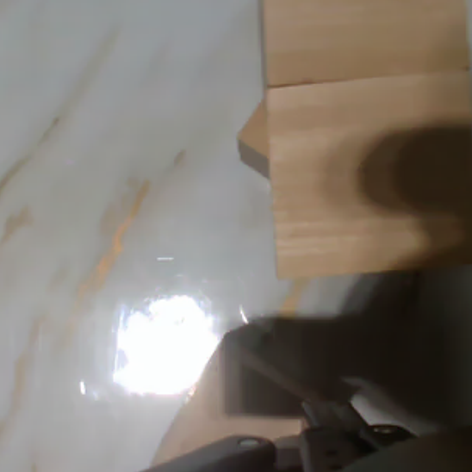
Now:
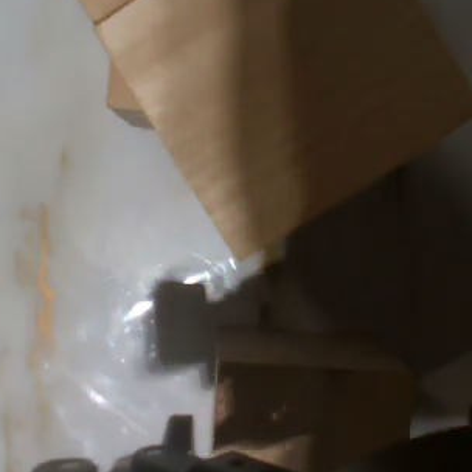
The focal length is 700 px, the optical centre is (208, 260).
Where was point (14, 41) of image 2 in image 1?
[188, 60]
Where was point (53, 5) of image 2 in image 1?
[228, 49]
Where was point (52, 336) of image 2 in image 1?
[104, 278]
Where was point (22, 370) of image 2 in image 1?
[69, 292]
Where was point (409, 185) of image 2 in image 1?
[415, 303]
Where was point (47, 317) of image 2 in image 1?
[107, 263]
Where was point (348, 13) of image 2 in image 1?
[426, 159]
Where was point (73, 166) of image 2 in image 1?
[183, 167]
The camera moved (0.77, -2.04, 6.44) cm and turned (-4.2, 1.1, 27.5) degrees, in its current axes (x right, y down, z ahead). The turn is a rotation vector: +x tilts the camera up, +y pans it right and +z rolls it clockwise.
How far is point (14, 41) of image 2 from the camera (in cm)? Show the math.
In image 1: (188, 60)
Lens distortion: small
Corrected for the turn = (188, 60) rotated by (4.2, -1.1, -27.5) degrees = (70, 41)
Disparity in x = 70 − 14 = 56 px
Pixels from centre = 70 − 208 = -138 px
Depth = (focal length × move right − pixels from centre × move ahead) ÷ disparity = (700 × 0.77 − (-138) × 6.44) ÷ 56 = (539 − (-888.72)) ÷ 56 = 1427.72 ÷ 56 = 25.5 cm
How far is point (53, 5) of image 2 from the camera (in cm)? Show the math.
In image 1: (228, 49)
Lens distortion: small
Corrected for the turn = (228, 49) rotated by (4.2, -1.1, -27.5) degrees = (101, 12)
Disparity in x = 101 − 53 = 48 px
Pixels from centre = 101 − 208 = -107 px
Depth = (focal length × move right − pixels from centre × move ahead) ÷ disparity = (700 × 0.77 − (-107) × 6.44) ÷ 48 = (539 − (-689.08)) ÷ 48 = 1228.08 ÷ 48 = 25.6 cm
